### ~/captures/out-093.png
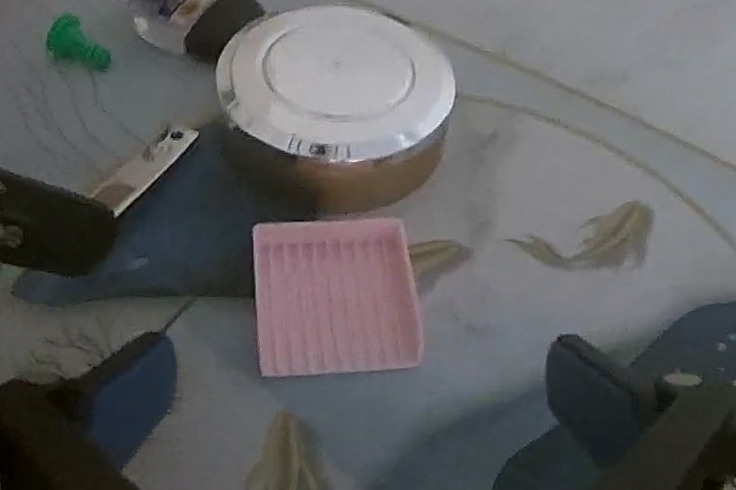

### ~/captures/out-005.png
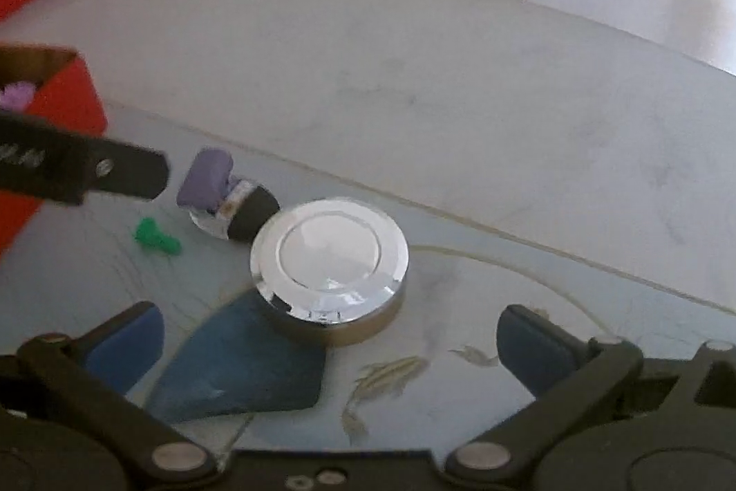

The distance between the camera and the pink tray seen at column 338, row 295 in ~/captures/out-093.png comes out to 18.6 cm.
